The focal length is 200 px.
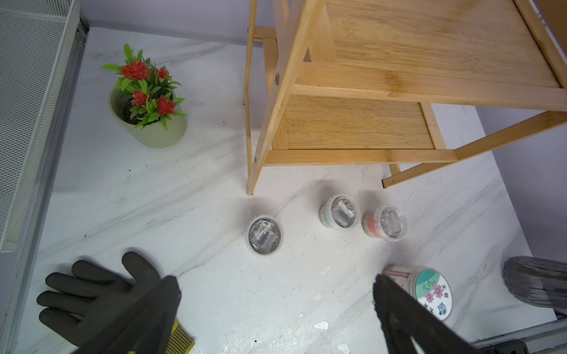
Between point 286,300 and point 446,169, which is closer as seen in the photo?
point 286,300

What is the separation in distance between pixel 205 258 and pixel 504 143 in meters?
0.50

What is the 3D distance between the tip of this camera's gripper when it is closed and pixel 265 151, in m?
0.15

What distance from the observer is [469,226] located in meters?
0.52

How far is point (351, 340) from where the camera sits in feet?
1.27

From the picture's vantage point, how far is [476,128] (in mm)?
638

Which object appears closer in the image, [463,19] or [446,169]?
[463,19]

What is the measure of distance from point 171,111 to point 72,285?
29.7 cm

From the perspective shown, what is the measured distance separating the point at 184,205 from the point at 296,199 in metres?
0.23

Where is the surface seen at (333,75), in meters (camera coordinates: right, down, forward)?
(0.039, -0.066, 0.140)

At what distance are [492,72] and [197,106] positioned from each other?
1.565 ft

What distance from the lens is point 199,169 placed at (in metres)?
0.42

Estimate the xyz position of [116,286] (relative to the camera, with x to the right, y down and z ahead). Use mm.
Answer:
(-260, 169, 319)

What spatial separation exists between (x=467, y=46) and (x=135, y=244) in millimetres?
526

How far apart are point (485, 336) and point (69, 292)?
0.82 m

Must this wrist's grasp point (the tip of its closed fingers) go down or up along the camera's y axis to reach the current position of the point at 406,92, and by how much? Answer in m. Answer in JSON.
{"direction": "up", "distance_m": 0.109}

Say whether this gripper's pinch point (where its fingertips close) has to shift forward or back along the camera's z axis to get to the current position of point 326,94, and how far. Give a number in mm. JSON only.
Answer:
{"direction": "forward", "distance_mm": 46}

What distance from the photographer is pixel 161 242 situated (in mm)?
367

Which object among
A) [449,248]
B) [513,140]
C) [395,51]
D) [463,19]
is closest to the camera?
[395,51]

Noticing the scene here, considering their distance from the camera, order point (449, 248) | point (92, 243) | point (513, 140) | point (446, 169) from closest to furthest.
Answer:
point (513, 140) < point (92, 243) < point (449, 248) < point (446, 169)

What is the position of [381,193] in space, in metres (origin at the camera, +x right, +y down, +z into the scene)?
(0.257, 0.044, 0.497)

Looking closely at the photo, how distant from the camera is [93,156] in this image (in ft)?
1.26

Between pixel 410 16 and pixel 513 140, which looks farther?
pixel 513 140

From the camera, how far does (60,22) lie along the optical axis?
30.4 cm

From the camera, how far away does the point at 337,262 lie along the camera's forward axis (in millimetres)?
423

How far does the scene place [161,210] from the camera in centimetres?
38.2

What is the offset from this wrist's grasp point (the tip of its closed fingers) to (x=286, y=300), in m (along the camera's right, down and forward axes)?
(0.014, 0.176, 0.287)
